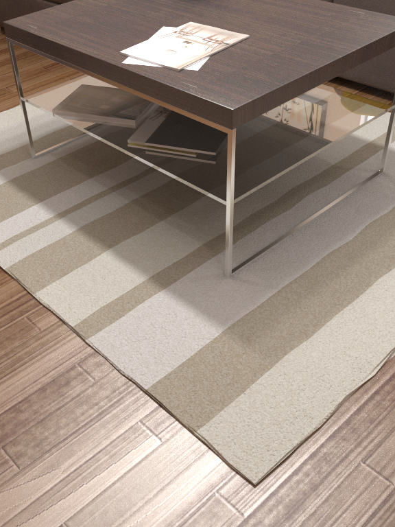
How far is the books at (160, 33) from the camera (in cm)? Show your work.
Endpoints: (127, 57), (203, 64)
Physical span ≈ 23.5 cm
Span in the image = √((203 − 127)² + (64 − 57)²) = 76 px
Focal length ≈ 610 px
Depth = focal length × physical span ÷ span in the image = 610 × 23.5 ÷ 76 = 188.6 cm
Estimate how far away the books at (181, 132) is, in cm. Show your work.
Endpoints: (158, 127), (219, 151)
Physical span ≈ 22.0 cm
Span in the image = √((219 − 158)² + (151 − 127)²) = 66 px
Depth = focal length × physical span ÷ span in the image = 610 × 22.0 ÷ 66 = 203.3 cm
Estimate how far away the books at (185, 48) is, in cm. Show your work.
Endpoints: (125, 48), (236, 43)
Physical span ≈ 34.3 cm
Span in the image = √((236 − 125)² + (48 − 43)²) = 111 px
Depth = focal length × physical span ÷ span in the image = 610 × 34.3 ÷ 111 = 188.5 cm
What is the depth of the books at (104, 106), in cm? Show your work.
Endpoints: (63, 99), (152, 111)
Physical span ≈ 33.3 cm
Span in the image = √((152 − 63)² + (111 − 99)²) = 90 px
Depth = focal length × physical span ÷ span in the image = 610 × 33.3 ÷ 90 = 225.7 cm
